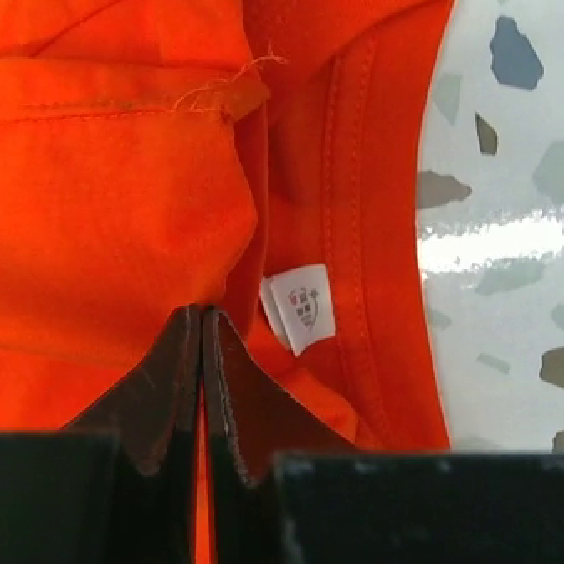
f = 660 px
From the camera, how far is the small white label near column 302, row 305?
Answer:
0.21 m
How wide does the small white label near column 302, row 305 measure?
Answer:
0.02 m
